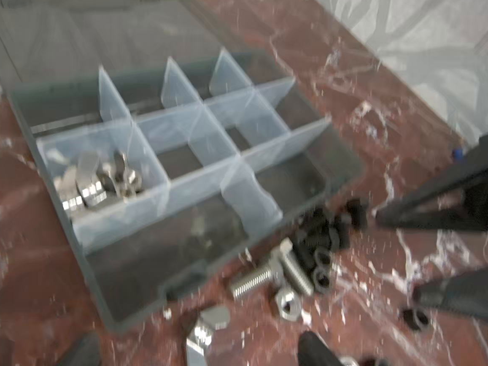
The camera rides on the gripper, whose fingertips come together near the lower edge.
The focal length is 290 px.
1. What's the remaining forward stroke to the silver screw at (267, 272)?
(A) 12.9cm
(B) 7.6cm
A
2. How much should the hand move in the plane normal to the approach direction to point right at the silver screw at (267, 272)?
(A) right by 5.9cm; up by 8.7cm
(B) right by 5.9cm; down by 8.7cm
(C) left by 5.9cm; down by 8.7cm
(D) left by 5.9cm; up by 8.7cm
B
